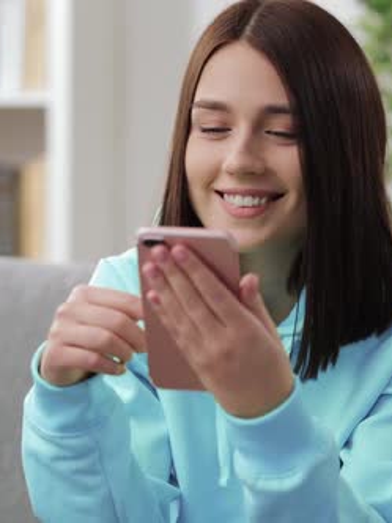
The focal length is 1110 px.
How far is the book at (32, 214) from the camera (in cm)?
284.4
